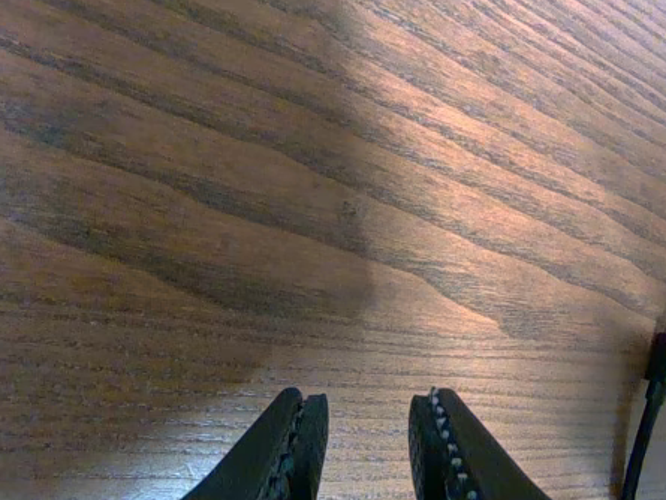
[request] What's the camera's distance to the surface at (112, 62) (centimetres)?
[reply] Depth: 10.0 centimetres.
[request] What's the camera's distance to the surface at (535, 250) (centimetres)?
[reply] Depth: 14.7 centimetres.
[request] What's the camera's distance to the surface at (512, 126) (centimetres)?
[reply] Depth: 14.3 centimetres.
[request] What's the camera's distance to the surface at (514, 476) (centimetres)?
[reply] Depth: 6.1 centimetres.
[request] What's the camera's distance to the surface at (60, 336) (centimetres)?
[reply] Depth: 9.7 centimetres.
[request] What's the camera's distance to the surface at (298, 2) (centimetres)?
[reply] Depth: 11.6 centimetres.
